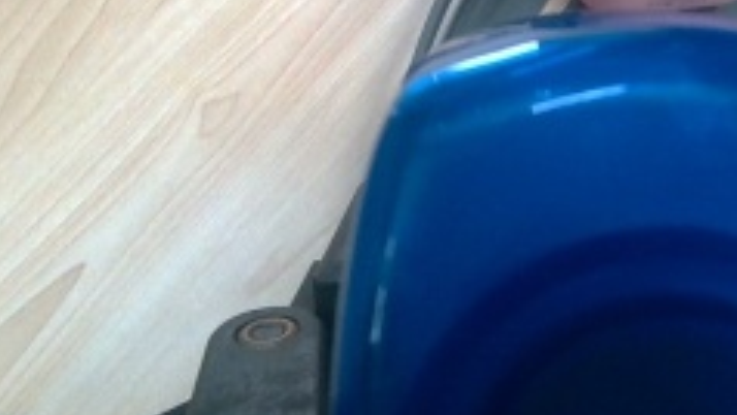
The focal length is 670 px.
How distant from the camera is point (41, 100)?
0.932ft

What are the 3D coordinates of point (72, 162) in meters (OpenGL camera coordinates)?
(-0.110, 0.017, -0.277)

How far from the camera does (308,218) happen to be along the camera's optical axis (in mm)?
256

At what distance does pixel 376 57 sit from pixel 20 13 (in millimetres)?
145

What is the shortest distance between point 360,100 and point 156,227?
0.292ft

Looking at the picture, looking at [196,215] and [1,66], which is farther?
[1,66]

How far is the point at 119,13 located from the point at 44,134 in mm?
55

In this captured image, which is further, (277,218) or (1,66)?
(1,66)

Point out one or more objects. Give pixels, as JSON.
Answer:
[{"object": "blue cap", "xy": [695, 308]}]

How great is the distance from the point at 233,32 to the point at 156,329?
0.116 metres

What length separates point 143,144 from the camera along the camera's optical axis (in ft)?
0.896

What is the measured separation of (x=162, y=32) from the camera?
281 millimetres

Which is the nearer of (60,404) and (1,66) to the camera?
(60,404)

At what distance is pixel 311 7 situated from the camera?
271 mm

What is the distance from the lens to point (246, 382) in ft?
0.234

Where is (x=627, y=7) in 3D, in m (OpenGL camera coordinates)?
(0.093, 0.072, -0.231)

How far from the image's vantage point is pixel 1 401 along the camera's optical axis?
10.41 inches

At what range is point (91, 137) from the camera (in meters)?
0.277
